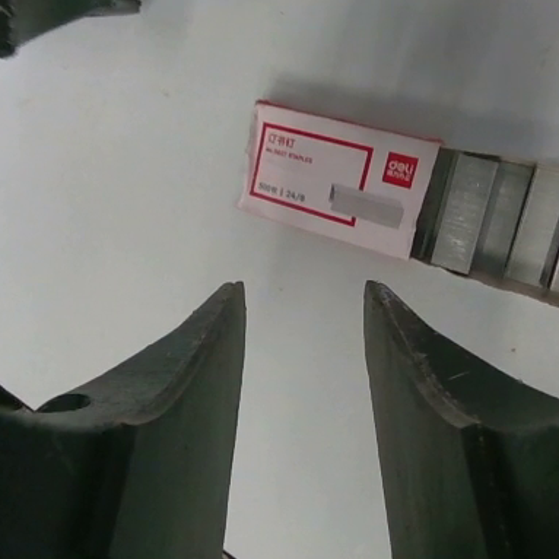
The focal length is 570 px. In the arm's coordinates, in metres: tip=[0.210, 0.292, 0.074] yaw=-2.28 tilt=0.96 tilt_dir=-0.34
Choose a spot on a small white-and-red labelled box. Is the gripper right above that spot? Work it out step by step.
Small white-and-red labelled box: at (545, 234)
Where the gripper would land: (372, 277)
Gap right in the picture ≈ 0.055 m
Gap up in the picture ≈ 0.014 m
Picture right, in the arm's axes = (cos(yaw), sin(yaw)) = (cos(-2.28), sin(-2.28)) = (-0.651, -0.759)
Picture up, in the arm's axes = (-sin(yaw), cos(yaw)) = (0.759, -0.651)
Move = gap right · picture right + gap up · picture up = 0.055 · (-0.651, -0.759) + 0.014 · (0.759, -0.651) = (-0.025, -0.051) m
Goal = tip + move = (0.210, 0.292) + (-0.025, -0.051) = (0.185, 0.241) m
Length of the move = √((-0.025)² + (-0.051)²) = 0.057 m
Lined up (within 0.02 m)? 0.057 ≥ 0.02, so no
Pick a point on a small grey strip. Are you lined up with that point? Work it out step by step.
Small grey strip: at (377, 209)
Where the gripper would land: (372, 277)
Gap right in the picture ≈ 0.006 m
Gap up in the picture ≈ 0.022 m
Picture right, in the arm's axes = (cos(yaw), sin(yaw)) = (cos(-2.28), sin(-2.28)) = (-0.651, -0.759)
Picture up, in the arm's axes = (-sin(yaw), cos(yaw)) = (0.759, -0.651)
Move = gap right · picture right + gap up · picture up = 0.006 · (-0.651, -0.759) + 0.022 · (0.759, -0.651) = (0.013, -0.019) m
Goal = tip + move = (0.210, 0.292) + (0.013, -0.019) = (0.223, 0.273) m
Length of the move = √(0.013² + (-0.019)²) = 0.023 m
Lined up (within 0.02 m)? 0.023 ≥ 0.02, so no
